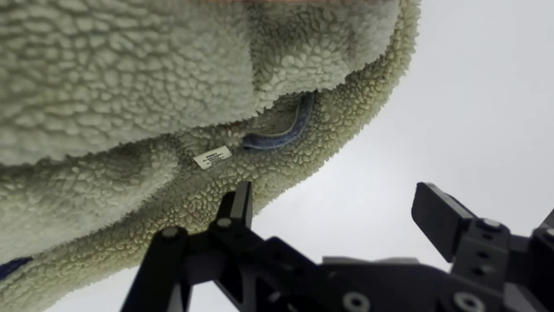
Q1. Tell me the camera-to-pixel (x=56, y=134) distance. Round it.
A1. approx. 8 centimeters

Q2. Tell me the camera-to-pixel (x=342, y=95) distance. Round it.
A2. approx. 21 centimeters

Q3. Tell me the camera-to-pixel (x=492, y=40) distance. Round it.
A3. approx. 30 centimeters

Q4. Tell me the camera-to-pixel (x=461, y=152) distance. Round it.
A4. approx. 37 centimeters

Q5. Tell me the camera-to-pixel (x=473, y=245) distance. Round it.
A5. approx. 10 centimeters

